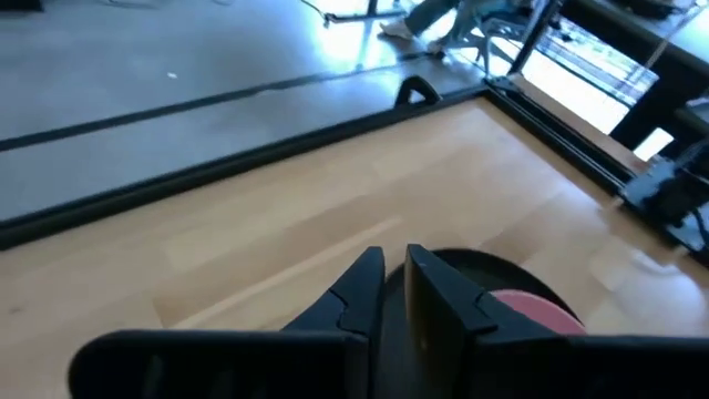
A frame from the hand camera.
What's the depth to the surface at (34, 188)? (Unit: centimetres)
125.8 centimetres

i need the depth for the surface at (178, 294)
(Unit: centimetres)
34.5 centimetres

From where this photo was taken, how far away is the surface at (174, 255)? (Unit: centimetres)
36.9 centimetres

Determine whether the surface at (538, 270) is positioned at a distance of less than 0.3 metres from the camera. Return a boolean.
false

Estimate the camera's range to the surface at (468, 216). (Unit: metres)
0.494 metres

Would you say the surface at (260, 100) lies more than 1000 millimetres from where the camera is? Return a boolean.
true

